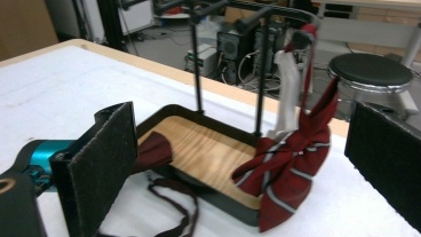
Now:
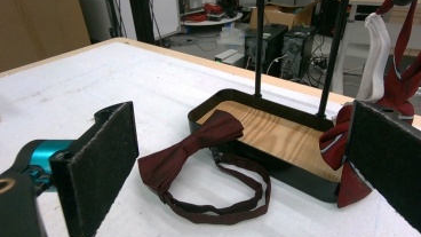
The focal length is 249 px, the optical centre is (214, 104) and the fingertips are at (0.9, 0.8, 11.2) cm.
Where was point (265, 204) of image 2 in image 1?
[190, 232]
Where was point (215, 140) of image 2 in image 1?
[146, 166]
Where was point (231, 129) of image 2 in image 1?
[162, 155]
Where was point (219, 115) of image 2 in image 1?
[154, 137]
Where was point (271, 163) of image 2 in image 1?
[202, 187]
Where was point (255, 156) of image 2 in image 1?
[188, 179]
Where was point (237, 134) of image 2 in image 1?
[168, 159]
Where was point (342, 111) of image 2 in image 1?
[261, 143]
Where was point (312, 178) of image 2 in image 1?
[236, 204]
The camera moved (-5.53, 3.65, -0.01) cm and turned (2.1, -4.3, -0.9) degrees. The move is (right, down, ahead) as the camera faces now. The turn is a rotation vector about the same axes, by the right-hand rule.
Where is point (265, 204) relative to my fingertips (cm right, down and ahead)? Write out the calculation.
In image 1: (190, 232)
Lens distortion: small
With the camera's turn undone = (190, 232) rotated by (-2.1, 4.3, 0.9) degrees = (206, 243)
Disparity in x = 206 - 265 = -59 px
Pixels from centre = 206 - 214 = -8 px
Depth = (focal length × move right - pixels from centre × move ahead) / disparity = (249 × (-5.53) - (-8) × (-0.01)) / (-59) = (-1376.97 - 0.08) / (-59) = -1377.05 / (-59) = 23.3 cm
Right of the camera = (x - centre x) × depth / focal length = (265 - 214) × 23.3 / 249 = 4.8 cm
Down from the camera = (y - centre y) × depth / focal length = (204 - 104) × 23.3 / 249 = 9.4 cm
Offset = (right, down, depth) - fingertips = (4.8, 9.4, 23.3) - (0.9, 0.8, 11.2) = (3.9, 8.6, 12.1) cm
Between the fingers? no
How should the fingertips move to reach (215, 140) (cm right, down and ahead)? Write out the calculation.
In image 1: (146, 166)
Lens distortion: small
With the camera's turn undone = (146, 166) rotated by (-2.1, 4.3, 0.9) degrees = (164, 174)
Disparity in x = 164 - 215 = -51 px
Pixels from centre = 164 - 214 = -50 px
Depth = (focal length × move right - pixels from centre × move ahead) / disparity = (249 × (-5.53) - (-50) × (-0.01)) / (-51) = (-1376.97 - 0.5) / (-51) = -1377.47 / (-51) = 27.0 cm
Right of the camera = (x - centre x) × depth / focal length = (215 - 214) × 27.0 / 249 = 0.1 cm
Down from the camera = (y - centre y) × depth / focal length = (140 - 104) × 27.0 / 249 = 3.9 cm
Offset = (right, down, depth) - fingertips = (0.1, 3.9, 27.0) - (0.9, 0.8, 11.2) = (-0.8, 3.1, 15.8) cm
Between the fingers? no
